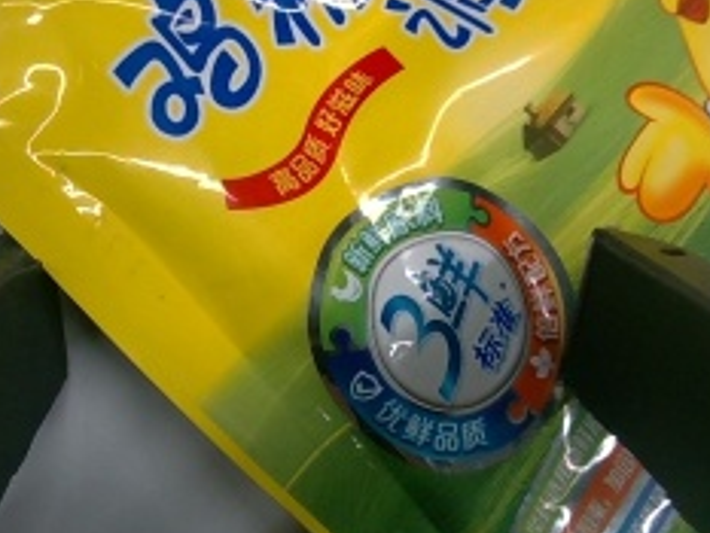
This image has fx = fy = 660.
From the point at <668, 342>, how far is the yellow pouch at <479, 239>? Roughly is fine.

3 centimeters

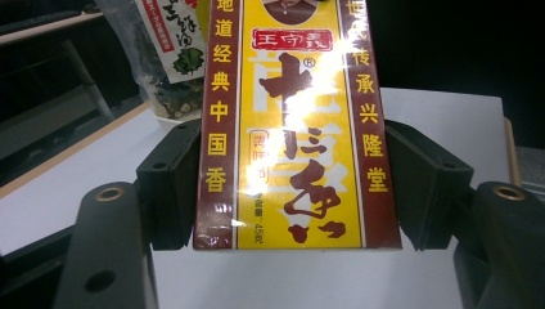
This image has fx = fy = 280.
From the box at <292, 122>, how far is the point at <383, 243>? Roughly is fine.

4 centimeters

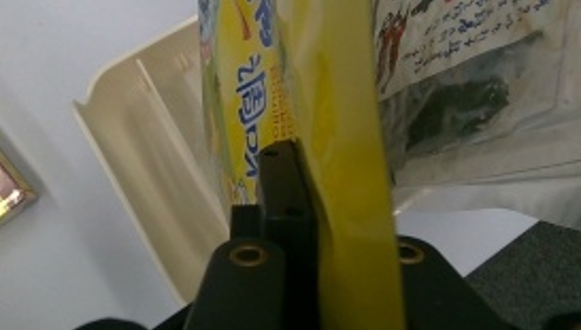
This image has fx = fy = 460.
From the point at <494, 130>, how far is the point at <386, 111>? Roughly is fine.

7 centimeters

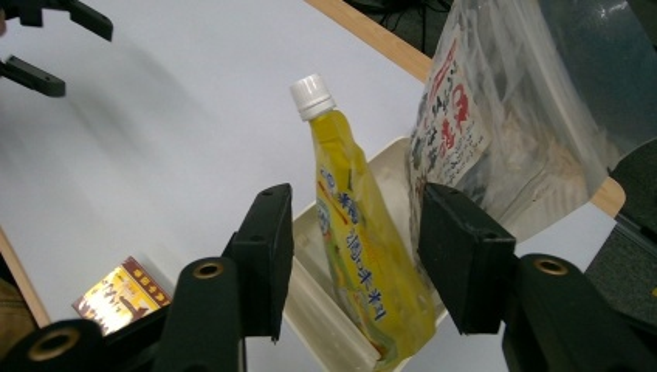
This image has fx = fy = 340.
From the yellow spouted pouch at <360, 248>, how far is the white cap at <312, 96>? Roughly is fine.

10 centimeters

